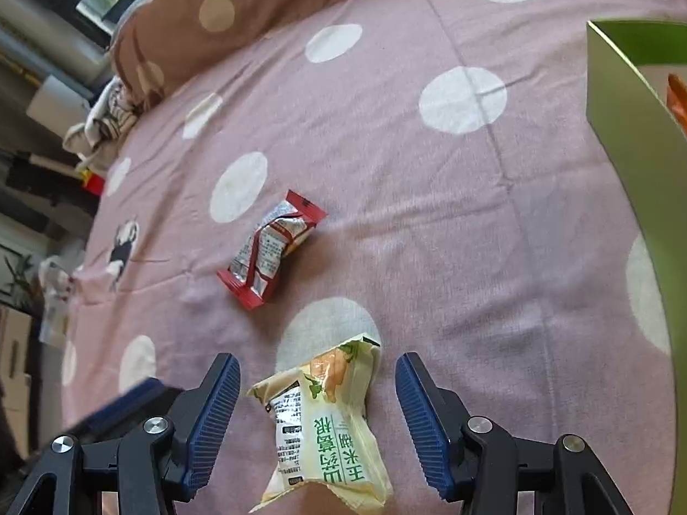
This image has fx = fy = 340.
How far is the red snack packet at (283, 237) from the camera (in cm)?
23.1
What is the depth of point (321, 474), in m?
0.115
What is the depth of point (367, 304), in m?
0.183
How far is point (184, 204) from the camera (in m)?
0.325
